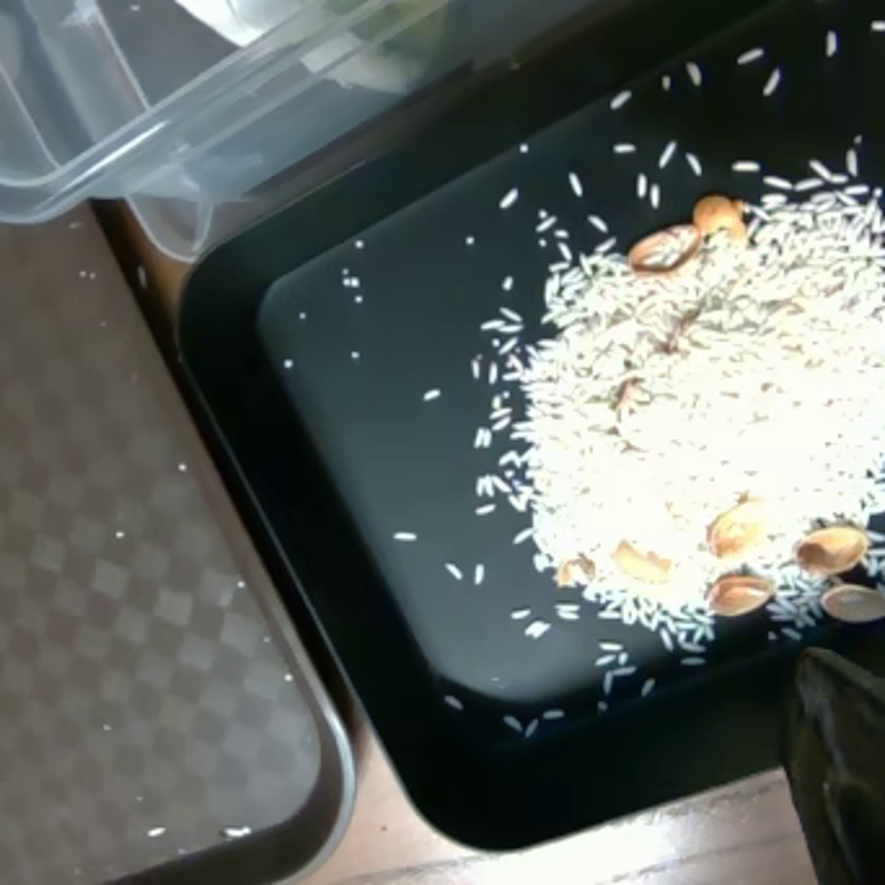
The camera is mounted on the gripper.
Prompt: How far are the tips of the gripper jaws from the black tray at [350, 461]?
Response: 6.8 inches

